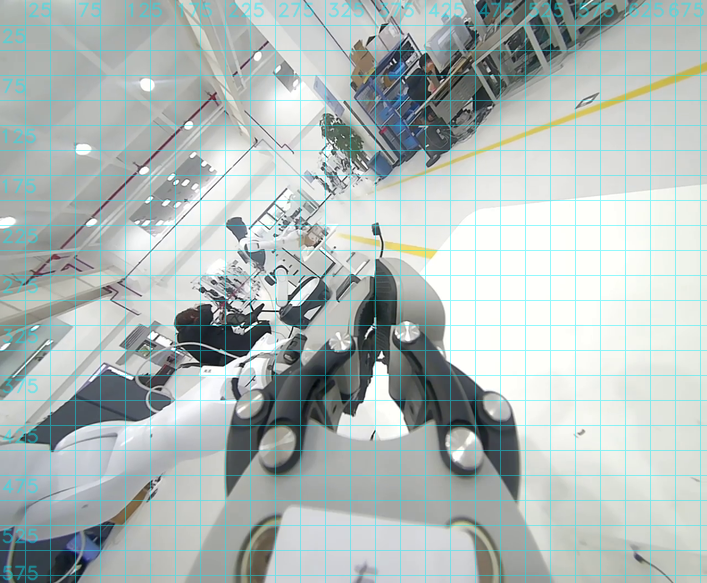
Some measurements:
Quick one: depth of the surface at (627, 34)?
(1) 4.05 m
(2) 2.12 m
2

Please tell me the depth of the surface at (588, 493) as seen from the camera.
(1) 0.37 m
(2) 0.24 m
2

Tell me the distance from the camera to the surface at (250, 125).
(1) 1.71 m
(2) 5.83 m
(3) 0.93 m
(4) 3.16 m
2

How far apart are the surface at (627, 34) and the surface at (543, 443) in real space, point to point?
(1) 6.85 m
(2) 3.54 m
2

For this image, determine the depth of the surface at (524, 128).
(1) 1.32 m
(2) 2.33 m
2

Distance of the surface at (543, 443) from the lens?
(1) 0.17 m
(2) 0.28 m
2

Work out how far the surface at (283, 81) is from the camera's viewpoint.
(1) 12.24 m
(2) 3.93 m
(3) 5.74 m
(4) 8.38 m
3

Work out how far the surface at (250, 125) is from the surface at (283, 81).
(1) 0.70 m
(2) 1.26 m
2

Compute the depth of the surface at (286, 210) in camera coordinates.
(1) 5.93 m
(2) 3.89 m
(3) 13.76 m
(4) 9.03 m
1

